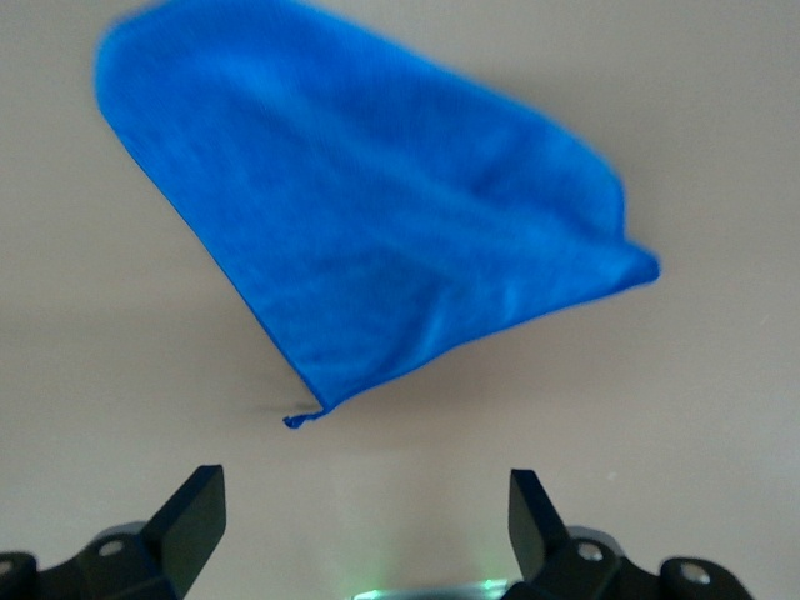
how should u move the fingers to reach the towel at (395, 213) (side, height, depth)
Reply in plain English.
I can touch the towel at (395, 213) with my fingertips by moving 0.007m right, 0.100m up and 0.177m forward.
